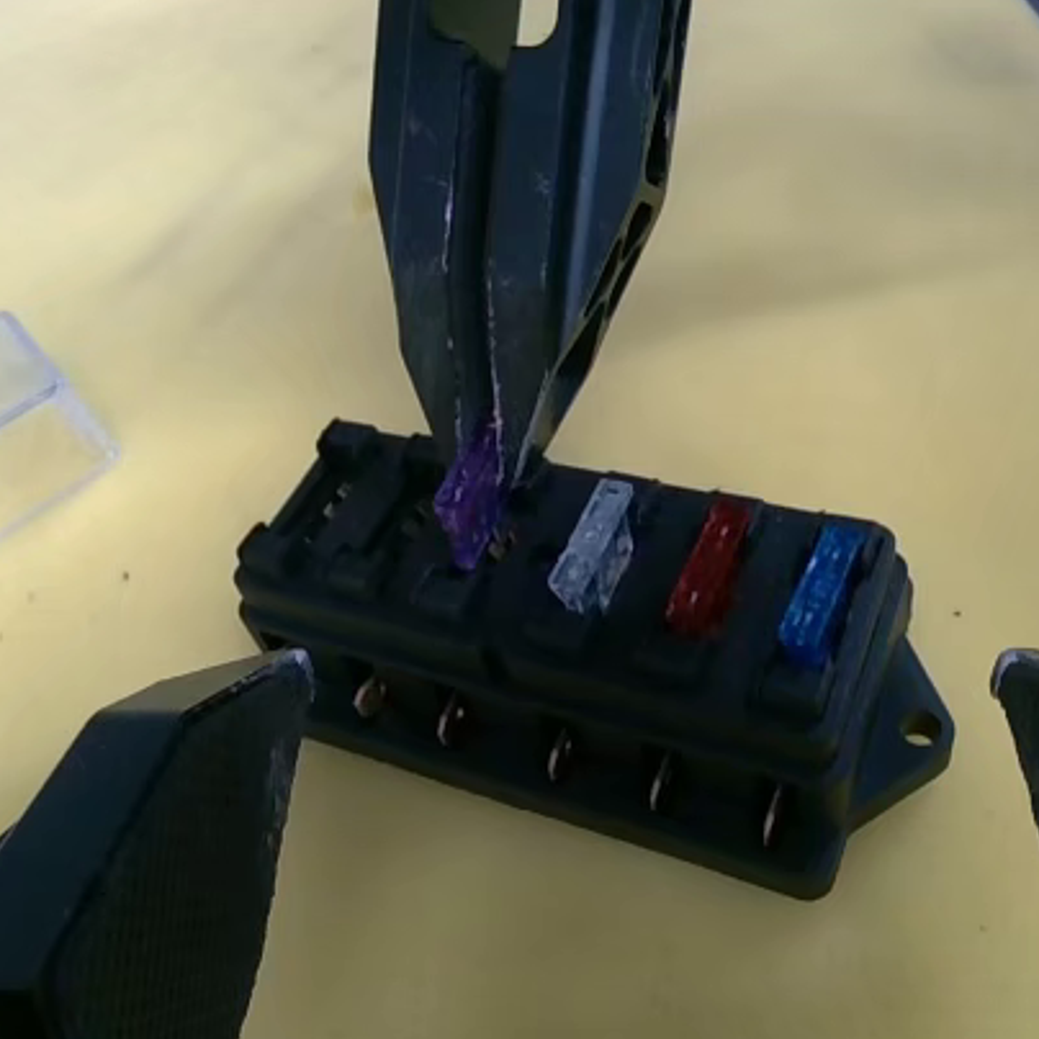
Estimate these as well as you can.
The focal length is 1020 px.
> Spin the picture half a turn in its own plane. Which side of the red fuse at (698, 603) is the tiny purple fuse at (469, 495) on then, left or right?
Right
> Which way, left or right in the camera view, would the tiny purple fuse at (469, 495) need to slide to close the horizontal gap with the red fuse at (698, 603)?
Right
